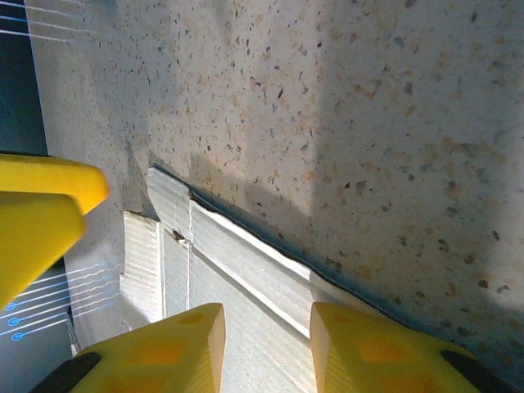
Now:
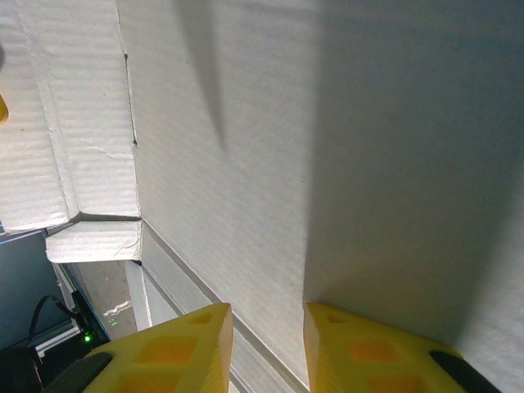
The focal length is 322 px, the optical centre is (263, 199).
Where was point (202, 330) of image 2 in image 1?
on the gripper
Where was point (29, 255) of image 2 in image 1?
[51, 343]
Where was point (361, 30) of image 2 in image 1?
out of view
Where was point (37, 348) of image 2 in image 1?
out of view
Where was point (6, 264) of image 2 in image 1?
[29, 352]
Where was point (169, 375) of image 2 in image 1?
on the gripper
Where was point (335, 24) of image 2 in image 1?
out of view
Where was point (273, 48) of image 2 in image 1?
out of view
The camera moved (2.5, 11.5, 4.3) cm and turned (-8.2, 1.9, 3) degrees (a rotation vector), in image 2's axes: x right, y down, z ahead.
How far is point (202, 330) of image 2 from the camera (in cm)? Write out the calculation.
Same point in image 1: it moves with the camera, so can't triangulate
Depth: about 7.3 cm
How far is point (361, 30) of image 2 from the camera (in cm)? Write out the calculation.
Same point in image 1: out of view, so can't triangulate
Depth: about 6.0 cm
